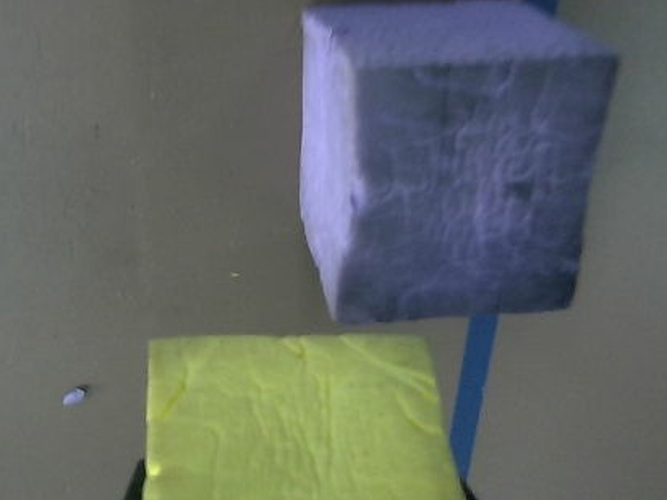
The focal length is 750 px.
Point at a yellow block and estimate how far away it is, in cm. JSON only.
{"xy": [303, 486], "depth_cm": 12.6}
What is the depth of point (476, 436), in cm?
27.7
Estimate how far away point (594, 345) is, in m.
0.262
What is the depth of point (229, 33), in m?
0.203
